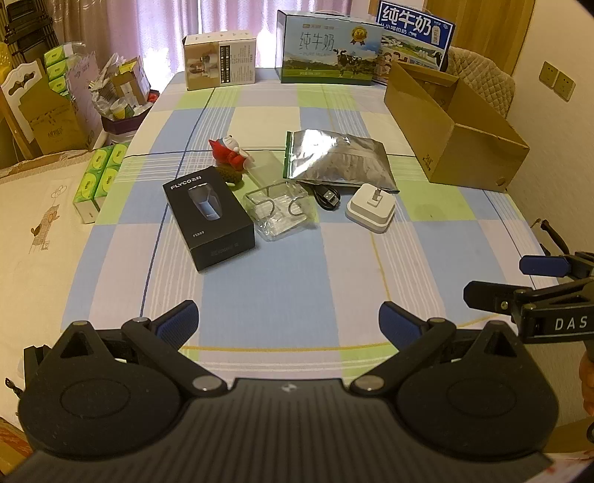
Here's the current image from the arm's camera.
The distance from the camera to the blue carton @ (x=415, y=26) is 0.557 m.
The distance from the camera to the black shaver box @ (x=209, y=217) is 0.315 m.
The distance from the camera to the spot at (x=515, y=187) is 0.859 m.
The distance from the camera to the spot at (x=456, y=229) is 0.398 m.
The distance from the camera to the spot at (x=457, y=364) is 0.059 m.
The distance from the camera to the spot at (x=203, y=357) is 0.261 m.
